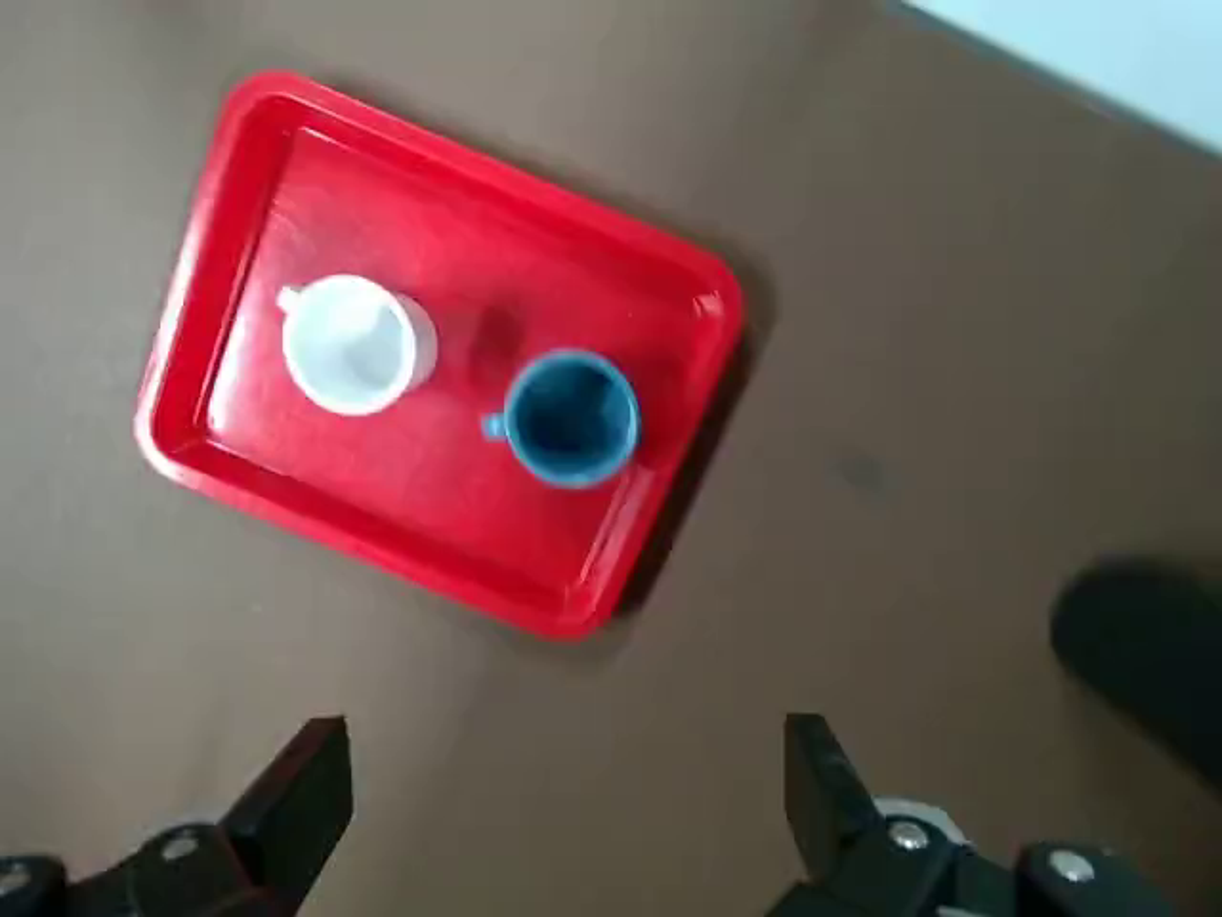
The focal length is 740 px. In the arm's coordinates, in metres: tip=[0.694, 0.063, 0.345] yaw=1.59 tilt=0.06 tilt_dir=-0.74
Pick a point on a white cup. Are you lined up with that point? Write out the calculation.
White cup: pixel (358, 342)
Where the gripper would land: (622, 463)
Gap right in the image ~ -0.162 m
Gap up in the image ~ 0.080 m
Image right, in the arm's axes = (cos(yaw), sin(yaw)) = (cos(1.59), sin(1.59)) = (-0.019, 1.000)
Image up, in the arm's axes = (-sin(yaw), cos(yaw)) = (-1.000, -0.019)
Move = gap right * image right + gap up * image up = -0.162 * (-0.019, 1.000) + 0.080 * (-1.000, -0.019) = (-0.077, -0.164) m
New position = tip + move = (0.694, 0.063) + (-0.077, -0.164) = (0.617, -0.101) m
Distance to move = sqrt((-0.077)**2 + (-0.164)**2) = 0.181 m
Lined up (within 0.02 m)? 0.181 >= 0.02, so no
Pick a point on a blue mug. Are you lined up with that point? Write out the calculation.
Blue mug: pixel (569, 419)
Where the gripper would land: (622, 463)
Gap right in the image ~ -0.034 m
Gap up in the image ~ 0.030 m
Image right, in the arm's axes = (cos(yaw), sin(yaw)) = (cos(1.59), sin(1.59)) = (-0.019, 1.000)
Image up, in the arm's axes = (-sin(yaw), cos(yaw)) = (-1.000, -0.019)
Move = gap right * image right + gap up * image up = -0.034 * (-0.019, 1.000) + 0.030 * (-1.000, -0.019) = (-0.029, -0.035) m
New position = tip + move = (0.694, 0.063) + (-0.029, -0.035) = (0.665, 0.028) m
Distance to move = sqrt((-0.029)**2 + (-0.035)**2) = 0.045 m
Lined up (within 0.02 m)? 0.045 >= 0.02, so no
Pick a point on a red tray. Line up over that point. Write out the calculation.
Red tray: pixel (319, 186)
Where the gripper would land: (622, 463)
Gap right in the image ~ -0.191 m
Gap up in the image ~ 0.179 m
Image right, in the arm's axes = (cos(yaw), sin(yaw)) = (cos(1.59), sin(1.59)) = (-0.019, 1.000)
Image up, in the arm's axes = (-sin(yaw), cos(yaw)) = (-1.000, -0.019)
Move = gap right * image right + gap up * image up = -0.191 * (-0.019, 1.000) + 0.179 * (-1.000, -0.019) = (-0.175, -0.194) m
New position = tip + move = (0.694, 0.063) + (-0.175, -0.194) = (0.519, -0.131) m
Distance to move = sqrt((-0.175)**2 + (-0.194)**2) = 0.261 m
Lined up before the move (within 0.02 m)? 0.261 >= 0.02, so no
